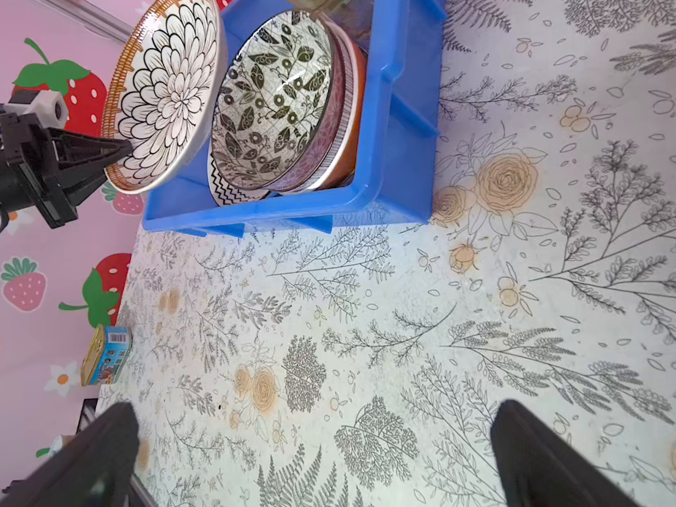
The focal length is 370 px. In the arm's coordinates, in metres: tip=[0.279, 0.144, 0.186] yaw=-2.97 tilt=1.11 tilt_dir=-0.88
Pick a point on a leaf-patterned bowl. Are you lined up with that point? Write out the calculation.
Leaf-patterned bowl: at (275, 89)
Spot straight below the gripper: (530, 405)
Offset right in the picture ≈ -0.109 m
Offset up in the picture ≈ 0.216 m
Picture right, in the arm's axes = (cos(yaw), sin(yaw)) = (cos(-2.97), sin(-2.97)) = (-0.985, -0.171)
Picture up, in the arm's axes = (-sin(yaw), cos(yaw)) = (0.171, -0.985)
Move = offset right * picture right + offset up * picture up = -0.109 * (-0.985, -0.171) + 0.216 * (0.171, -0.985) = (0.144, -0.194) m
Goal = tip + move = (0.279, 0.144) + (0.144, -0.194) = (0.423, -0.050) m
Distance to move = sqrt(0.144^2 + (-0.194)^2) = 0.242 m
Lined up (within 0.02 m)? 0.242 >= 0.02, so no
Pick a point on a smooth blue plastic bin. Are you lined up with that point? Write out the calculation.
Smooth blue plastic bin: at (403, 12)
Spot straight below the gripper: (530, 405)
Offset right in the picture ≈ 0.004 m
Offset up in the picture ≈ 0.207 m
Picture right, in the arm's axes = (cos(yaw), sin(yaw)) = (cos(-2.97), sin(-2.97)) = (-0.985, -0.171)
Picture up, in the arm's axes = (-sin(yaw), cos(yaw)) = (0.171, -0.985)
Move = offset right * picture right + offset up * picture up = 0.004 * (-0.985, -0.171) + 0.207 * (0.171, -0.985) = (0.031, -0.205) m
Goal = tip + move = (0.279, 0.144) + (0.031, -0.205) = (0.310, -0.061) m
Distance to move = sqrt(0.031^2 + (-0.205)^2) = 0.207 m
Lined up (within 0.02 m)? 0.207 >= 0.02, so no
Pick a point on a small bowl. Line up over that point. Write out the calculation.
Small bowl: at (173, 57)
Spot straight below the gripper: (530, 405)
Offset right in the picture ≈ -0.250 m
Offset up in the picture ≈ 0.326 m
Picture right, in the arm's axes = (cos(yaw), sin(yaw)) = (cos(-2.97), sin(-2.97)) = (-0.985, -0.171)
Picture up, in the arm's axes = (-sin(yaw), cos(yaw)) = (0.171, -0.985)
Move = offset right * picture right + offset up * picture up = -0.250 * (-0.985, -0.171) + 0.326 * (0.171, -0.985) = (0.302, -0.278) m
Goal = tip + move = (0.279, 0.144) + (0.302, -0.278) = (0.581, -0.134) m
Distance to move = sqrt(0.302^2 + (-0.278)^2) = 0.410 m
Already lined up (within 0.02 m)? 0.410 >= 0.02, so no
